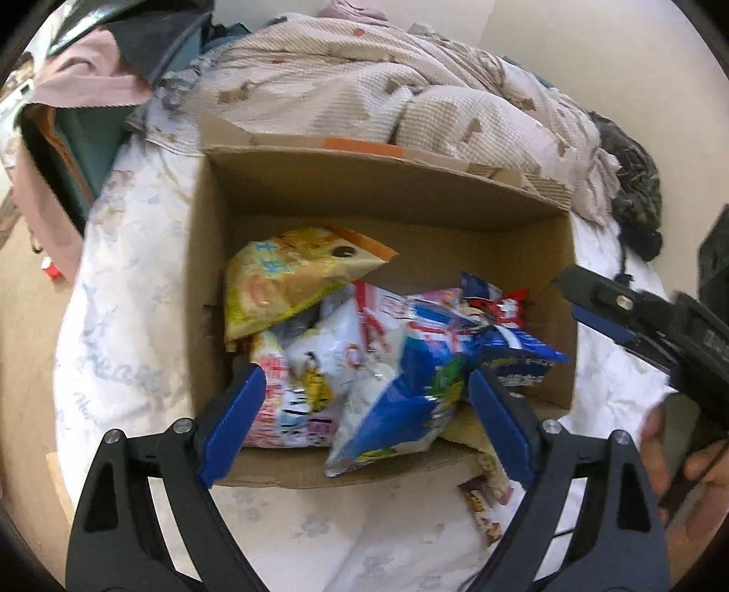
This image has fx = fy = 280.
Q1. How far away does the spot at pixel (454, 187) sit from the point where this was shot?
(A) 5 cm (B) 3 cm (C) 9 cm (D) 18 cm
A1. (D) 18 cm

Q2. whether the spot at pixel (413, 286) is farther from the viewer than the spot at pixel (516, 425)
(A) No (B) Yes
A2. (B) Yes

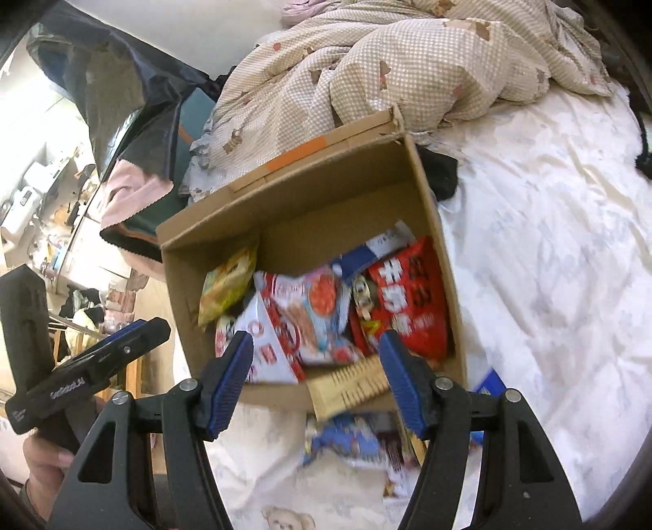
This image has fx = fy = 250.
Q3. How far away does the spot at pixel (368, 109) sit from the point where this was shot?
(A) 19 cm (B) 32 cm
A3. (B) 32 cm

Q4. whether the spot at pixel (130, 305) is farther from the viewer than the spot at pixel (260, 301)
(A) Yes (B) No
A4. (A) Yes

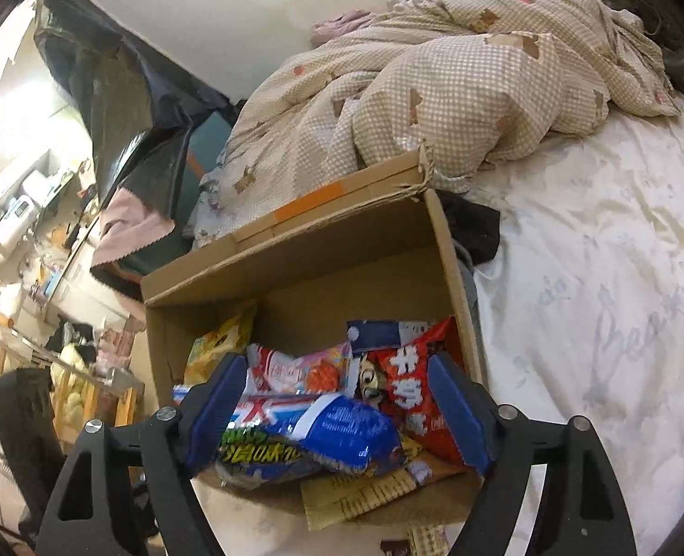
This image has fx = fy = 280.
Q5. How far away does the spot at pixel (114, 357) sit from the point where this was shot?
(A) 96 cm (B) 278 cm (C) 163 cm (D) 56 cm
A5. (C) 163 cm

Q6. whether the spot at pixel (295, 371) is farther from the viewer than the spot at pixel (382, 383)
(A) No (B) Yes
A6. (B) Yes

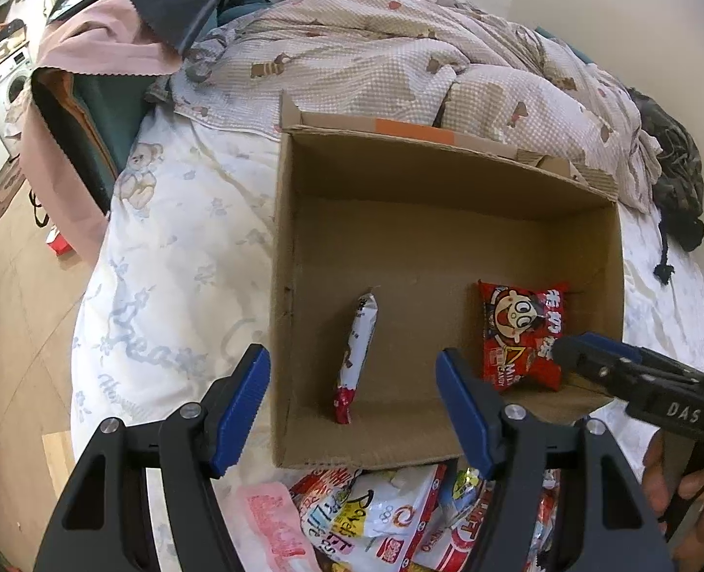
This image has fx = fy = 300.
Q7. How far away does the spot at pixel (375, 129) sit from the point where this was shot?
(A) 31 cm (B) 14 cm
A7. (A) 31 cm

Q8. whether the spot at pixel (456, 33) is farther from the viewer than the spot at pixel (362, 463)
(A) Yes (B) No
A8. (A) Yes

